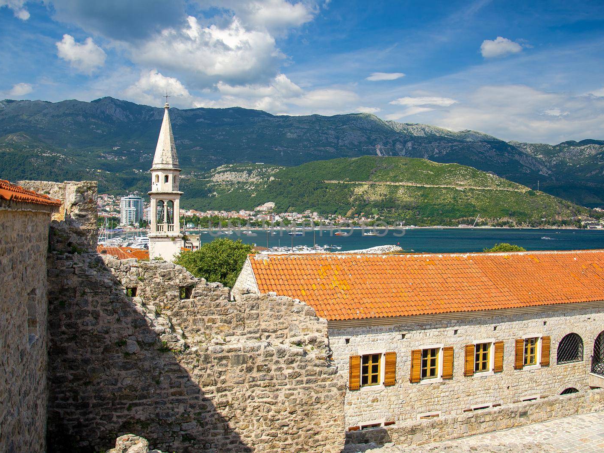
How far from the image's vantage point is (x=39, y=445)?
635cm

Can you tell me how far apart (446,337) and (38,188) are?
12.4 metres

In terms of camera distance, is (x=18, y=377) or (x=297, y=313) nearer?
(x=18, y=377)

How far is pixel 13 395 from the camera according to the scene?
5.10 m

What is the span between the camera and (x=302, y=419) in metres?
7.89

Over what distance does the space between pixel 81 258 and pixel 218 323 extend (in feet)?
10.2

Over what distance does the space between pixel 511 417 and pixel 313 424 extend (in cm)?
690

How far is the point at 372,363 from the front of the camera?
46.6 ft

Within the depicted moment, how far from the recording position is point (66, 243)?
25.1 ft

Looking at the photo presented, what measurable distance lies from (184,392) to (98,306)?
1988 mm

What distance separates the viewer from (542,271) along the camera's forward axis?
712 inches

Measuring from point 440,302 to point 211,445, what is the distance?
32.1 ft

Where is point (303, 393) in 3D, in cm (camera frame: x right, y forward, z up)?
(3, 787, -289)

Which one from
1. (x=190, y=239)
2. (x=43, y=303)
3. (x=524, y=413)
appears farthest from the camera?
(x=190, y=239)

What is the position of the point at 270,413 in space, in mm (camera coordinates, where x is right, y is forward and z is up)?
(-539, 7788, -3202)

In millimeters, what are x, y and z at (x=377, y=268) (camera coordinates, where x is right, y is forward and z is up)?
(2677, 16199, -1487)

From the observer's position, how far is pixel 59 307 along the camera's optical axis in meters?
7.32

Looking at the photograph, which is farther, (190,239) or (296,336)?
(190,239)

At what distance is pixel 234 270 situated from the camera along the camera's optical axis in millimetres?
32753

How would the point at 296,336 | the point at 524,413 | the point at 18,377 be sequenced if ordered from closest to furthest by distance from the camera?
the point at 18,377, the point at 296,336, the point at 524,413

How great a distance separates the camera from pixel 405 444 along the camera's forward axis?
34.9 ft

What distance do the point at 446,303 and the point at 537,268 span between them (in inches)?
225

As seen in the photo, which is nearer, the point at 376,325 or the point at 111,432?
the point at 111,432
